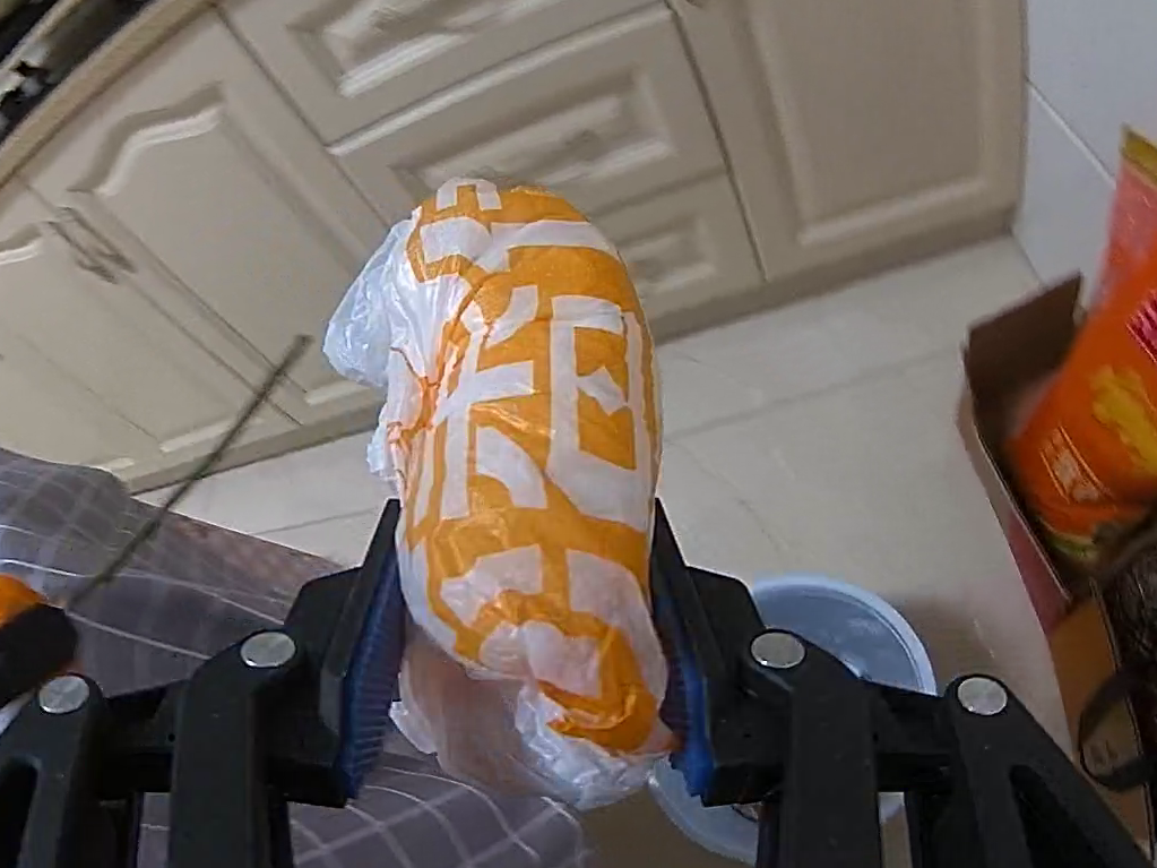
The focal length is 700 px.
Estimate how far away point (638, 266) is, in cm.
91.7
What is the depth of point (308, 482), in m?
1.227
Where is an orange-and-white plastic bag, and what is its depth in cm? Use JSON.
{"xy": [497, 318], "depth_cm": 11.7}
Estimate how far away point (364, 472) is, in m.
1.182
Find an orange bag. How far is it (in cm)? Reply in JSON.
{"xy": [1087, 466], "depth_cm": 50.7}
